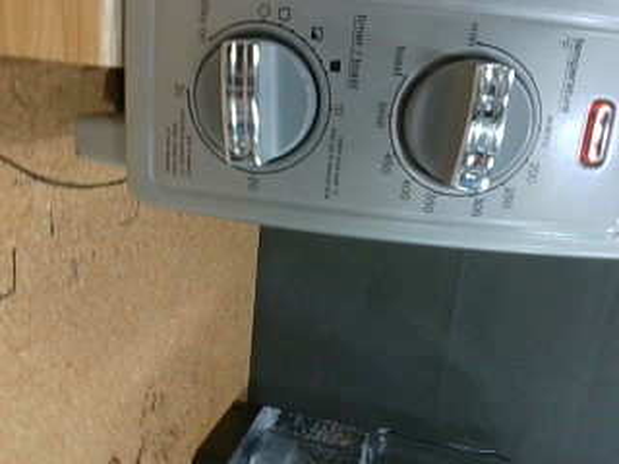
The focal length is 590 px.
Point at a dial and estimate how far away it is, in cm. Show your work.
Position in the image: (467, 118)
Edge pixels: (400, 117), (531, 133)
Apparent size = √((531 − 400)² + (133 − 117)²) = 132 px
Real size ≈ 3.7 cm
Distance = focal length × real size ÷ apparent size = 590 × 3.7 ÷ 132 = 16.5 cm
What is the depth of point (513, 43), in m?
0.17
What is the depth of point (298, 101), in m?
0.17
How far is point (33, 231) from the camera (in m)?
0.26
